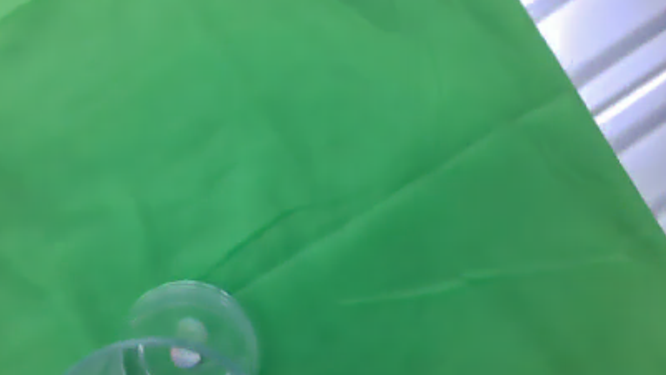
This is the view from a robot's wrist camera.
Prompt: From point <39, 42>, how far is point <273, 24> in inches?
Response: 4.6

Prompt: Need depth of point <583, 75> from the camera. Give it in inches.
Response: 15.3

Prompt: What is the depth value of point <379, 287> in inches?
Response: 15.3

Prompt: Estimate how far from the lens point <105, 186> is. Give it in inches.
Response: 14.6

